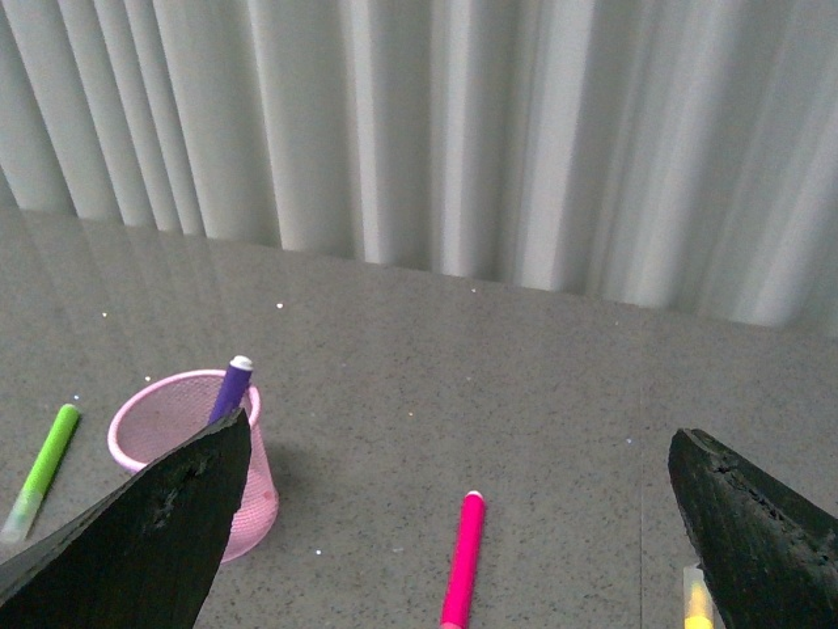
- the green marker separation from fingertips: 43.1 cm
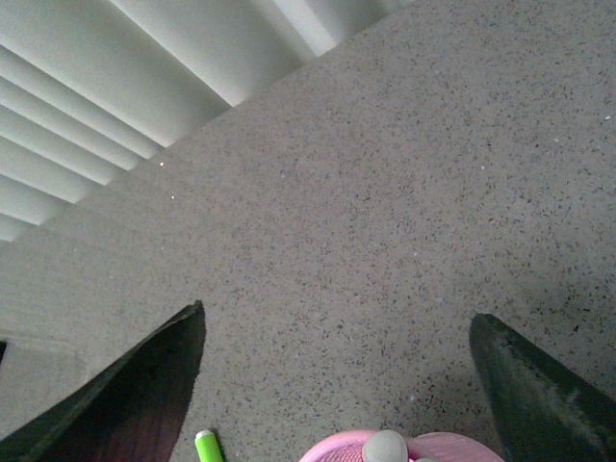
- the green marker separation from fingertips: 24.8 cm
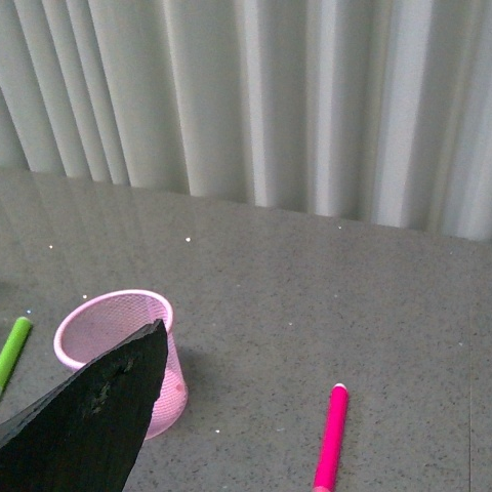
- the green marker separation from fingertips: 44.7 cm
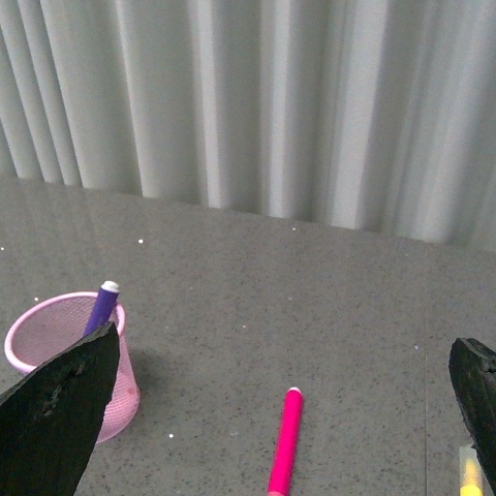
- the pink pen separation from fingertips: 25.6 cm
